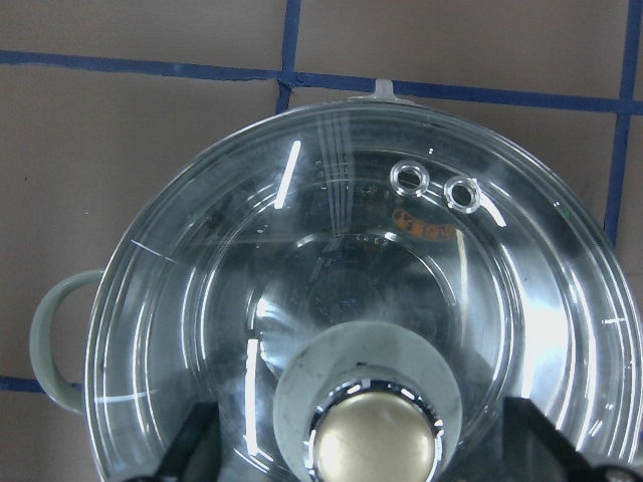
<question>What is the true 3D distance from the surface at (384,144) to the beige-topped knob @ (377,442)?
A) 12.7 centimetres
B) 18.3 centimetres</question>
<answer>A</answer>
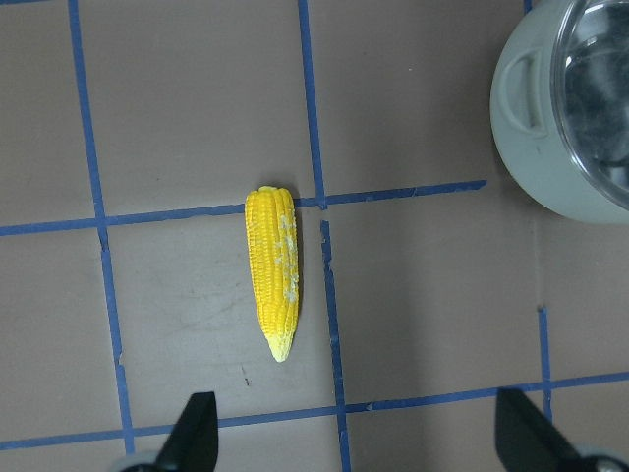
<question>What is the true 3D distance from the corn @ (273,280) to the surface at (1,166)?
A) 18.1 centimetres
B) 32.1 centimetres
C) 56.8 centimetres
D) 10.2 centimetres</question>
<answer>B</answer>
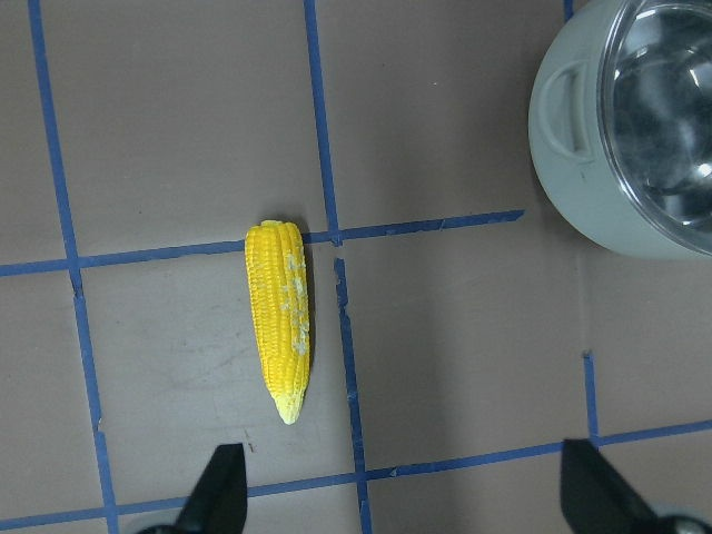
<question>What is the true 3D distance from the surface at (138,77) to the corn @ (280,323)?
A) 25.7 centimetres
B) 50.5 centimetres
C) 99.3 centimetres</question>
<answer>A</answer>
